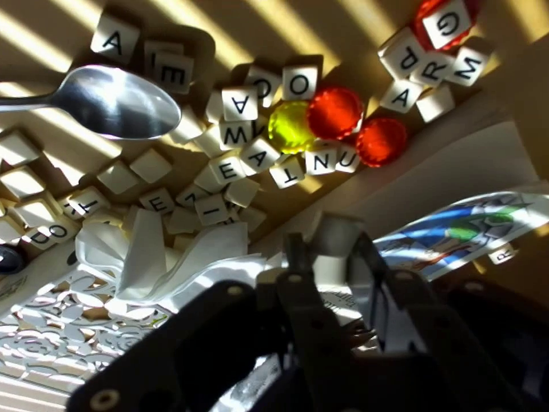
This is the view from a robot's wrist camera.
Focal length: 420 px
Estimate the camera's range to point (157, 335). Measure in inches. Looks like 3.9 in.
What's the range from the camera to point (216, 109)? Measure in inches. 9.1 in.
Quick sanity check: the small white block @ (337, 230) more than 20 in out from the camera? No.
Say the depth of point (363, 111). Measure in inches. The camera is 9.9 in from point (363, 111).
Guess how far point (231, 104) is from the lens. Measure in inches. The depth is 9.0 in.
Estimate how far point (231, 104) lies from the small white block @ (337, 230) in the physical scene. Measure in inches. Roughly 4.1 in in a straight line.
Range to point (369, 202)? Measure in inches. It's about 10.5 in away.
